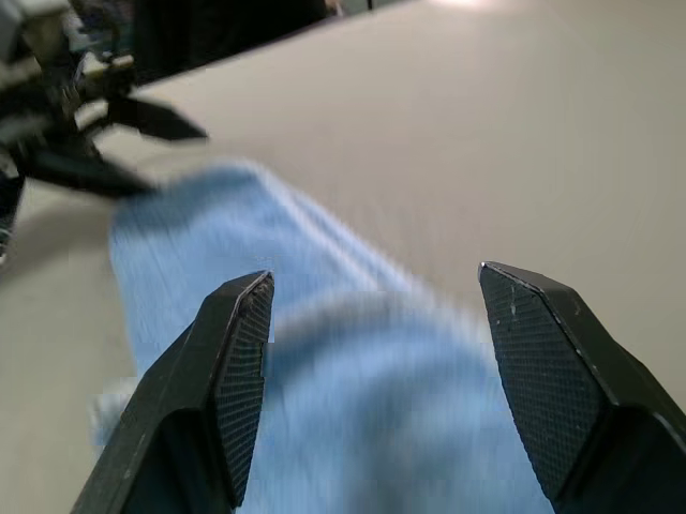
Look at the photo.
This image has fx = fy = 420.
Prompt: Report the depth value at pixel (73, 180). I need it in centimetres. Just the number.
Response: 24.3

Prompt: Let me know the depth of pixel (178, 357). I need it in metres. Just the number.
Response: 0.068

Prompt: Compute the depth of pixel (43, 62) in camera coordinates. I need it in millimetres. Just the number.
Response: 232

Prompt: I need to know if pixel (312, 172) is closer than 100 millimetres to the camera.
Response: No

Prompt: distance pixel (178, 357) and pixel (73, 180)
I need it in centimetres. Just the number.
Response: 22.5

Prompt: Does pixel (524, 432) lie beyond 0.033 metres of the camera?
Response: Yes

